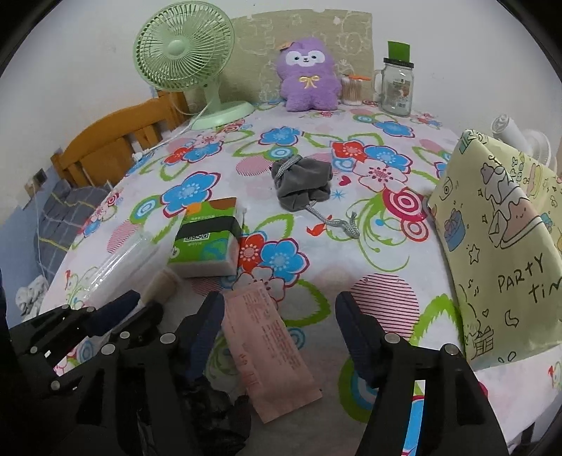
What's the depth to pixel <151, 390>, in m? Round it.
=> 0.05m
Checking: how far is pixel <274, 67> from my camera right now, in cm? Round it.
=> 45cm
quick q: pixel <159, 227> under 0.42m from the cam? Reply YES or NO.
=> YES
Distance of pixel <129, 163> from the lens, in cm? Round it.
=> 68cm
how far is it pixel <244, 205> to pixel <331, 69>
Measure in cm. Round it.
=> 42cm
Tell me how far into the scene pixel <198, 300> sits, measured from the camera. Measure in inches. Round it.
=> 6in
